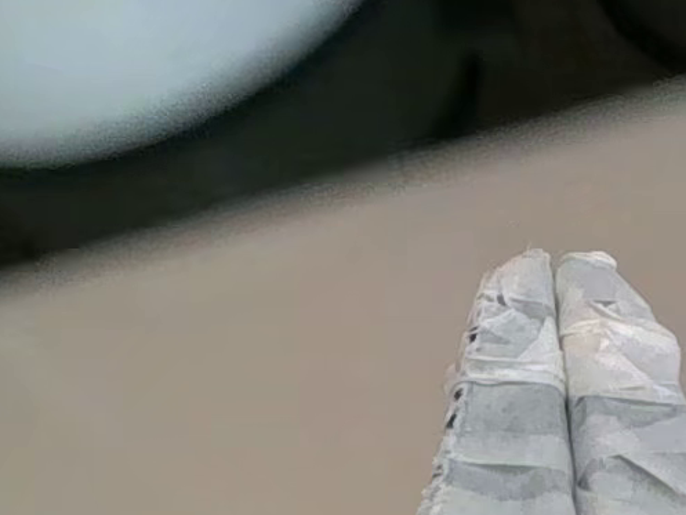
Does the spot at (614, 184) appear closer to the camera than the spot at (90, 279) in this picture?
yes
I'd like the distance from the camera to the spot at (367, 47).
roughly 455 mm
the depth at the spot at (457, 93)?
roughly 416 mm
